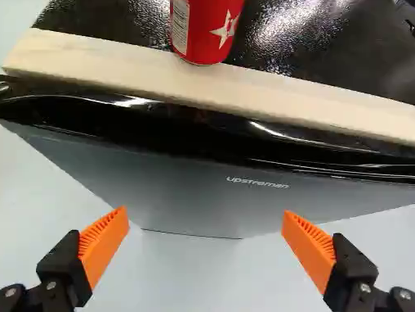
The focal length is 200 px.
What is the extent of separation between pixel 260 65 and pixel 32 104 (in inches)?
8.42

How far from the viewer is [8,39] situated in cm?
120.6

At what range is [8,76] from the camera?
0.533ft

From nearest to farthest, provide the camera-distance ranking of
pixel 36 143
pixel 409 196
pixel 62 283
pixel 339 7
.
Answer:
pixel 62 283 < pixel 36 143 < pixel 409 196 < pixel 339 7

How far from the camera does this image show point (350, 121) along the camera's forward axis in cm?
19.3

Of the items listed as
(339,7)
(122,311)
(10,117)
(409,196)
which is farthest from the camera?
(122,311)

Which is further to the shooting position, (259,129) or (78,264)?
(259,129)

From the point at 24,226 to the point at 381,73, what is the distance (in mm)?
1154

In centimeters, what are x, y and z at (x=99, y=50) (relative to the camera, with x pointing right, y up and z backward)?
(-10.1, 9.8, -18.9)

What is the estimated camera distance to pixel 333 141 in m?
0.186

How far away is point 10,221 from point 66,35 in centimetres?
95.9

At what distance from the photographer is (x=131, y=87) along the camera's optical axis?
0.568 ft

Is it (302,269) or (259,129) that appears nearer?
(259,129)

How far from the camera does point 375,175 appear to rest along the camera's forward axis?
196mm

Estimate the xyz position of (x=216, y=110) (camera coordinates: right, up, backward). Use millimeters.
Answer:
(8, 40, -180)

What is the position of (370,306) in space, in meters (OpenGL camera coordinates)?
(0.081, -0.075, -0.090)

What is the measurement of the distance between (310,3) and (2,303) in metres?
0.436

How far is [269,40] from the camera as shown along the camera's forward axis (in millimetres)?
241

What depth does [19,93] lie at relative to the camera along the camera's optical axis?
157 mm

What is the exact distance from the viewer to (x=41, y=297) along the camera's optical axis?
9.3 cm

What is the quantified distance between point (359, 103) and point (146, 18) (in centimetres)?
24.6

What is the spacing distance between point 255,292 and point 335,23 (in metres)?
0.925

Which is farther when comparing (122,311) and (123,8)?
(122,311)
